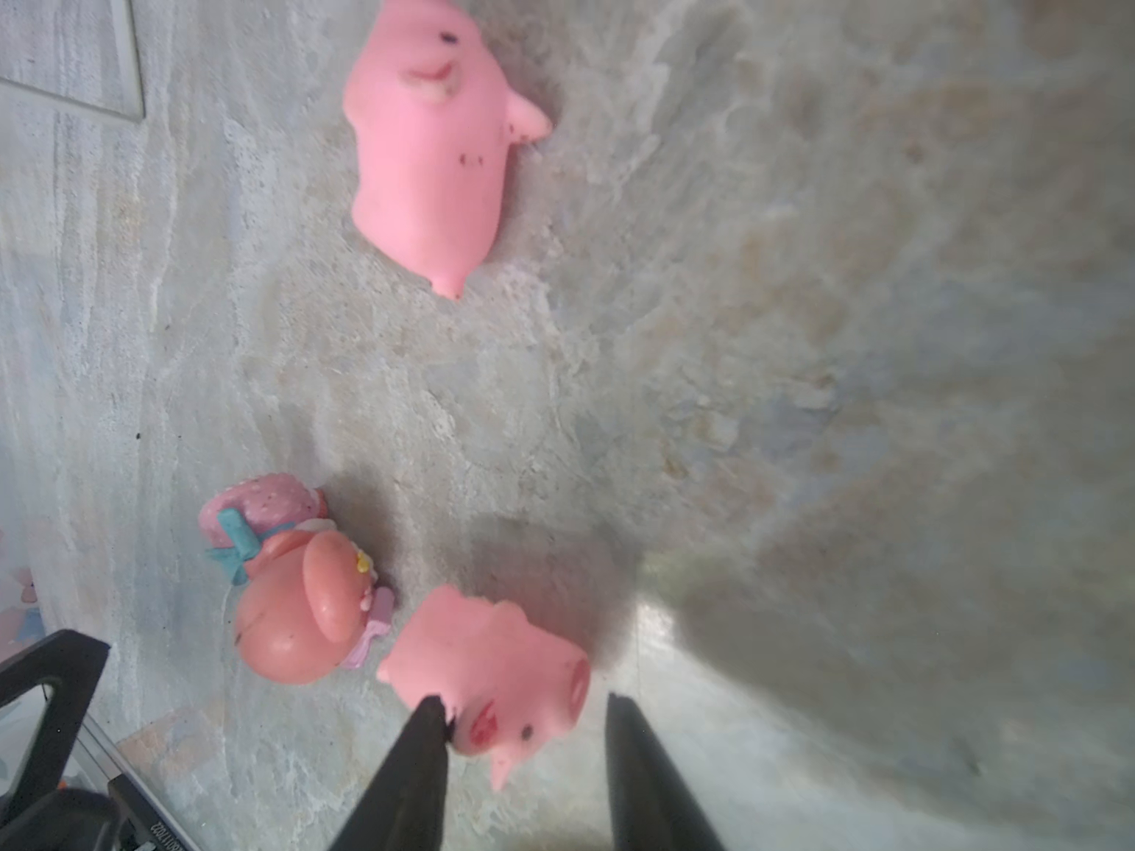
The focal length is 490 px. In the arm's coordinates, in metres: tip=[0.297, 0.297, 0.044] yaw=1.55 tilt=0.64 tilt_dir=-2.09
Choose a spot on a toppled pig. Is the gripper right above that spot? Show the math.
Toppled pig: at (491, 672)
Spot straight below the gripper: (563, 694)
Error right in the picture ≈ -0.013 m
Error up in the picture ≈ 0.004 m
Picture right, in the arm's axes = (cos(yaw), sin(yaw)) = (cos(1.55), sin(1.55)) = (0.021, 1.000)
Picture up, in the arm's axes = (-sin(yaw), cos(yaw)) = (-1.000, 0.021)
Move = error right × picture right + error up × picture up = -0.013 × (0.021, 1.000) + 0.004 × (-1.000, 0.021) = (-0.004, -0.013) m
Goal = tip + move = (0.297, 0.297) + (-0.004, -0.013) = (0.293, 0.284) m
Distance to move = √((-0.004)² + (-0.013)²) = 0.014 m
Lined up (within 0.02 m)? 0.014 < 0.02, so yes
